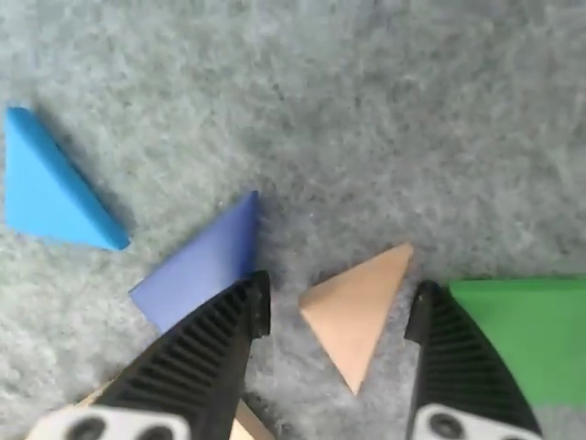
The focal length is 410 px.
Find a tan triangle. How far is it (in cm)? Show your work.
Pixel: (352, 307)
Opposite edges: (307, 289), (385, 320)
Span in the image = √((385 - 307)² + (320 - 289)²) = 84 px
Real span ≈ 2.3 cm
Distance = focal length × real span / span in the image = 410 × 2.3 / 84 = 11.2 cm
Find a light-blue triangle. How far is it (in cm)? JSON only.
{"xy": [50, 192], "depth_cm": 11.5}
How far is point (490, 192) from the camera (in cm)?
10.9
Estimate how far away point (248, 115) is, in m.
0.112
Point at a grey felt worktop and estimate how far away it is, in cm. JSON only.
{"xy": [366, 92], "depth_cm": 10.7}
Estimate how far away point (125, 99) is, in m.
0.115
